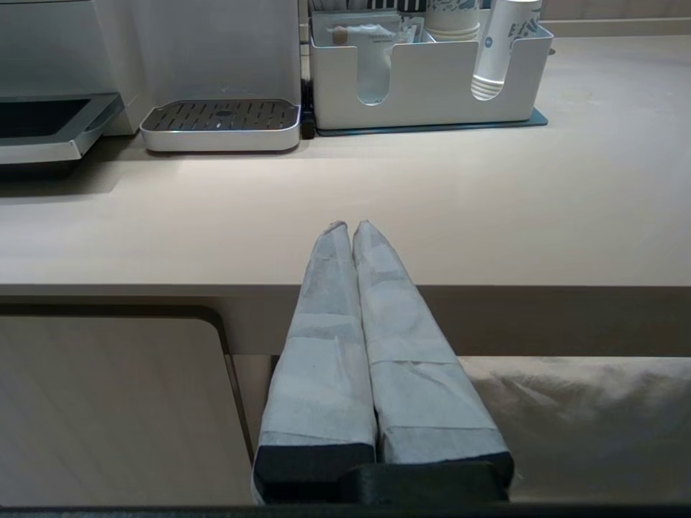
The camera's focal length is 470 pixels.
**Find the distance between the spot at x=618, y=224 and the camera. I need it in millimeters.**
Looks like 453 mm.

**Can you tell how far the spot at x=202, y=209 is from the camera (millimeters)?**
It's roughly 460 mm from the lens.

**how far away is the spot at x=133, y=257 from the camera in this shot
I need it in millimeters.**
Maybe 400 mm.

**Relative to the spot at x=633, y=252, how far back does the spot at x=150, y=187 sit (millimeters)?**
Roughly 69 mm farther from the camera.

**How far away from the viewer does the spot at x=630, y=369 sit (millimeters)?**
Its depth is about 701 mm.

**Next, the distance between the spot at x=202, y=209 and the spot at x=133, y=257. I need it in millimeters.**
88 mm

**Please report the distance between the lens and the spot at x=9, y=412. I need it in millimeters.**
Close to 491 mm.

